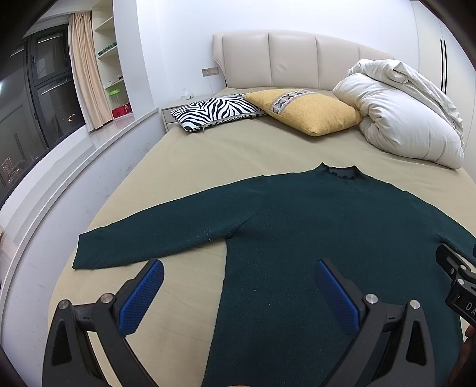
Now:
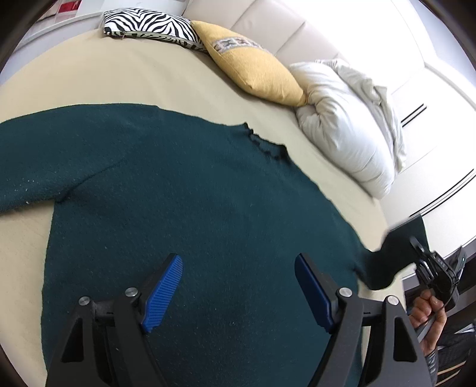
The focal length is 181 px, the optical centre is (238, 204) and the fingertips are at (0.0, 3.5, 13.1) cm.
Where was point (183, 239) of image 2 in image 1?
[303, 242]
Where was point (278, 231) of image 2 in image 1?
[364, 227]
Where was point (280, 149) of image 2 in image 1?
[354, 170]
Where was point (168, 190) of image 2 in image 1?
[289, 219]
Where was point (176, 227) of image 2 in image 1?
[298, 237]
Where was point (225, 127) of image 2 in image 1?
[310, 172]
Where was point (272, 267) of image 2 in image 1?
[363, 250]
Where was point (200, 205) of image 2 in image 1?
[309, 223]
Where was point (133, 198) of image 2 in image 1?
[271, 227]
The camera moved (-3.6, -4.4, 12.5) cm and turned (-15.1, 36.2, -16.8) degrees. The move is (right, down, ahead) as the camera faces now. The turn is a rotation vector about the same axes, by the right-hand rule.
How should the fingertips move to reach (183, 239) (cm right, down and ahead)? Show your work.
Match in image 1: (303, 242)
Lens distortion: too large to triangulate
Depth by eye ~ 15.1 cm
Right of the camera ~ -4.8 cm
Down from the camera ~ 3.1 cm
Offset = (right, down, depth) - fingertips = (-4.8, 3.1, 15.1) - (0.0, 3.5, 13.1) = (-4.8, -0.4, 2.0) cm
Would the fingertips close on that exact spot? no
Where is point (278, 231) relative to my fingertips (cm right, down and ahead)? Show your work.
Match in image 1: (364, 227)
Lens distortion: too large to triangulate
Depth by eye ~ 22.9 cm
Right of the camera ~ 5.2 cm
Down from the camera ~ 3.6 cm
Offset = (right, down, depth) - fingertips = (5.2, 3.6, 22.9) - (0.0, 3.5, 13.1) = (5.2, 0.1, 9.8) cm
Would the fingertips close on that exact spot? no
